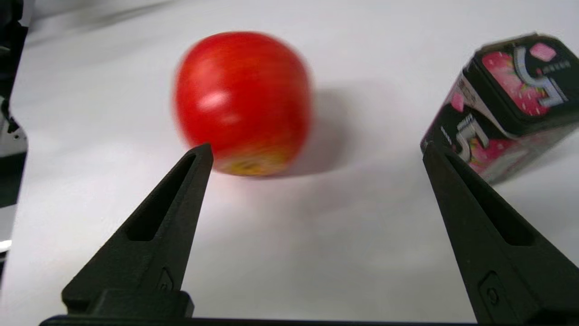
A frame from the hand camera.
<question>So how far is the box seen at (507, 104) from the apple seen at (241, 101)? (in mm)</question>
<answer>112 millimetres.</answer>
<question>Depth reading at pixel (240, 174)? (in mm)</question>
<answer>176 millimetres.</answer>
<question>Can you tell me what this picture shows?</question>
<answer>A black two-fingered gripper is open above a white surface holding a shiny red apple-like fruit and a small black package with pink designs.</answer>
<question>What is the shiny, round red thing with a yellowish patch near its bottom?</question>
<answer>It looks like a red apple, possibly an artificial one.</answer>
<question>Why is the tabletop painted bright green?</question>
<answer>It isn't green; the surface is white.</answer>
